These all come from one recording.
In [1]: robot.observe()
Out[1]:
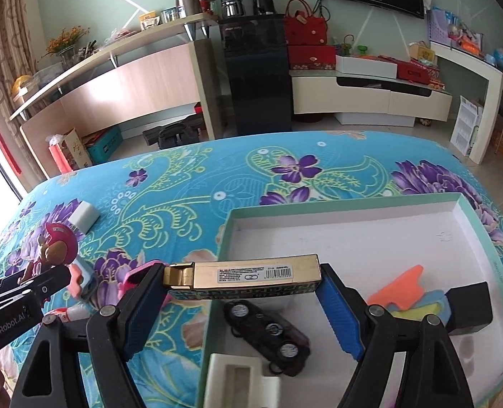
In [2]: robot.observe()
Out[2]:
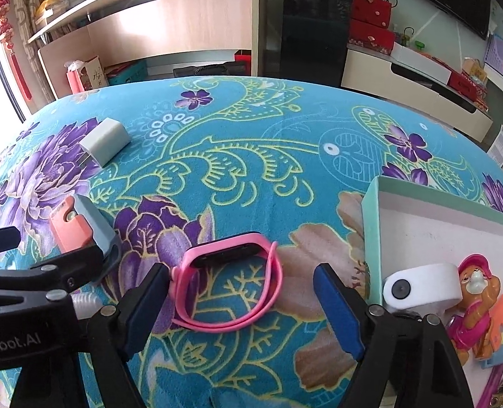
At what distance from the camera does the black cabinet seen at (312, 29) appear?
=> The distance between the lens and the black cabinet seen at (312, 29) is 29.9 in.
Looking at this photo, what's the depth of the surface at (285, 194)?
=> Looking through the camera, the surface at (285, 194) is about 6.1 in away.
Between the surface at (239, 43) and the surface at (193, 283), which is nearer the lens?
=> Weighing the surface at (193, 283) against the surface at (239, 43) for camera distance, the nearer is the surface at (193, 283).
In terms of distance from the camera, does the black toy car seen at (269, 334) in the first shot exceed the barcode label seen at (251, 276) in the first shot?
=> Yep.
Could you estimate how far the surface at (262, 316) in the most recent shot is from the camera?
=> Relative to the camera, the surface at (262, 316) in the most recent shot sits at a depth of 4.2 in.
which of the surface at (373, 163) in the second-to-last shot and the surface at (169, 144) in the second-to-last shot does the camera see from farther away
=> Of the surface at (373, 163) in the second-to-last shot and the surface at (169, 144) in the second-to-last shot, the more distant from the viewpoint is the surface at (169, 144) in the second-to-last shot.
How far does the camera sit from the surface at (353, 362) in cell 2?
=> The surface at (353, 362) in cell 2 appears at a camera distance of 3.5 in.
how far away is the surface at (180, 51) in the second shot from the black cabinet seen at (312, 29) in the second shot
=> The surface at (180, 51) in the second shot lies at a distance from the black cabinet seen at (312, 29) in the second shot of about 31.1 in.
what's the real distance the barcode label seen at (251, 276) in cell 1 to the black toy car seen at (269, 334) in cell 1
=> From the barcode label seen at (251, 276) in cell 1 to the black toy car seen at (269, 334) in cell 1 it is 2.2 in.
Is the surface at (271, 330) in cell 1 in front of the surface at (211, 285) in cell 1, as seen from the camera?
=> Nope.
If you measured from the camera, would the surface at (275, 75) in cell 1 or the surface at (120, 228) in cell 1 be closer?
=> From the camera's viewpoint, the closer of the surface at (275, 75) in cell 1 and the surface at (120, 228) in cell 1 is the surface at (120, 228) in cell 1.
